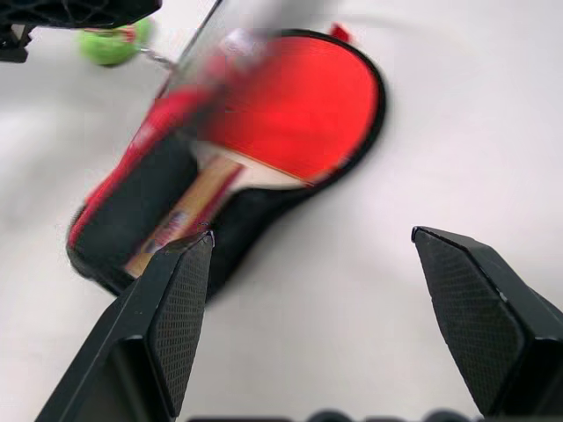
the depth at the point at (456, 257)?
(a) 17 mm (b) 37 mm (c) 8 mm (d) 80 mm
d
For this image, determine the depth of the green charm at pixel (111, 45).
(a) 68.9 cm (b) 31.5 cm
b
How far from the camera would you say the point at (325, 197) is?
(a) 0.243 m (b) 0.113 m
a
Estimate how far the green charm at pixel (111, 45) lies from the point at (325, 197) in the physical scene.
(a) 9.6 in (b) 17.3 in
a
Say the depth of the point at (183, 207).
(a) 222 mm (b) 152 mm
a
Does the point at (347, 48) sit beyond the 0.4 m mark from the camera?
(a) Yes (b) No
b
